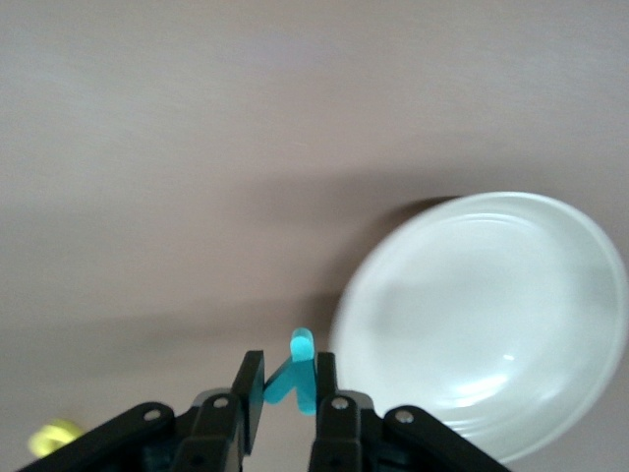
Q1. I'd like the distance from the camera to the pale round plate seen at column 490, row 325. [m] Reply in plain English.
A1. It's roughly 0.268 metres from the lens.

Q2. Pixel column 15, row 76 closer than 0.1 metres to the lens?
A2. no

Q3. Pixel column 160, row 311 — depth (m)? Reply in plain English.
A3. Looks like 0.244 metres.

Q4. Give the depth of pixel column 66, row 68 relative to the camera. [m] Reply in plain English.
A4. 0.208 metres from the camera.

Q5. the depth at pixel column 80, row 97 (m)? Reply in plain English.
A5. Depth: 0.212 metres.

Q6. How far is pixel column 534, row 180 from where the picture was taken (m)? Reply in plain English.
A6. Pixel column 534, row 180 sits about 0.251 metres away.

